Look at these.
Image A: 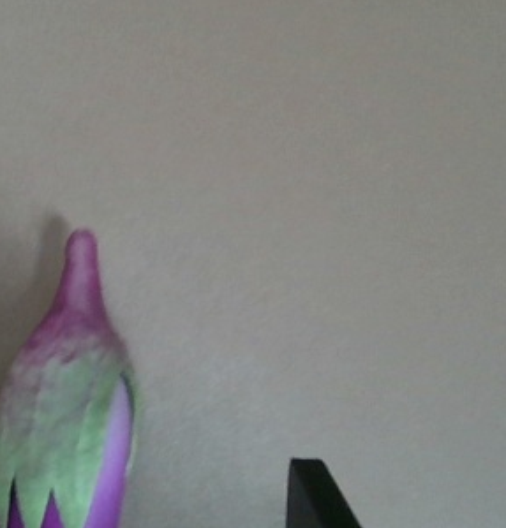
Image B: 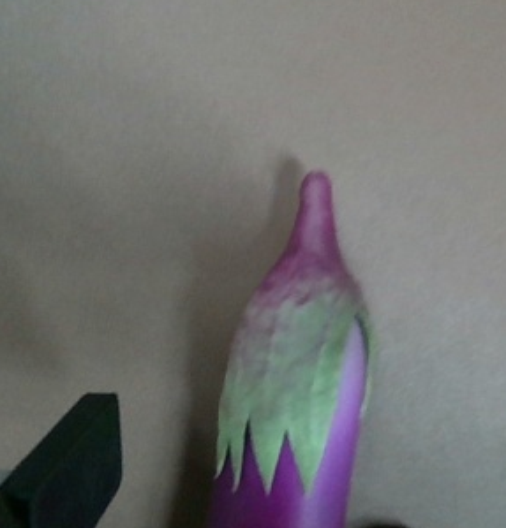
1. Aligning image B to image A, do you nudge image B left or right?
left
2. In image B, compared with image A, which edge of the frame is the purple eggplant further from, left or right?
left
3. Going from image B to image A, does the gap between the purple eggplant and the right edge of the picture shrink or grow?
grow
